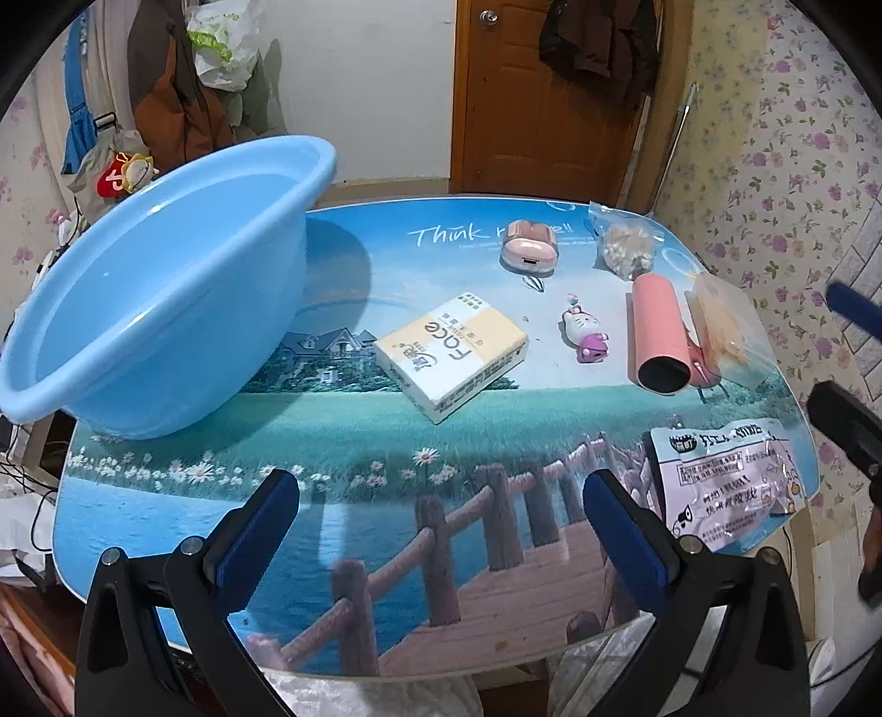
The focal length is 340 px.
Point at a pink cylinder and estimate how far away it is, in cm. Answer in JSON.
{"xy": [660, 332], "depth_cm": 16.8}
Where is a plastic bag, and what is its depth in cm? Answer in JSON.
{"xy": [629, 237], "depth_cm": 24.2}
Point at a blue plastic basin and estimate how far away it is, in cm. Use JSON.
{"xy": [172, 299], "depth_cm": 7.6}
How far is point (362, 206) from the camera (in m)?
0.30
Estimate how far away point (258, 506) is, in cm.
8.0
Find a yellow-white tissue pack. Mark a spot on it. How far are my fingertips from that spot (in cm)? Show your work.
Where the fingertips would meet: pixel (439, 462), depth ≈ 13.1 cm
Yellow-white tissue pack: pixel (448, 354), depth ≈ 15.9 cm
Forward = object depth − fingertip depth = 15.9 − 13.1 = 2.8 cm
Right of the fingertips ≈ 0.4 cm
Down from the fingertips ≈ -4.3 cm
Distance = √(forward² + right² + down²) = √(2.8² + 0.4² + (-4.3)²) = 5.1 cm
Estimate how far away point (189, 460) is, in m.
0.14
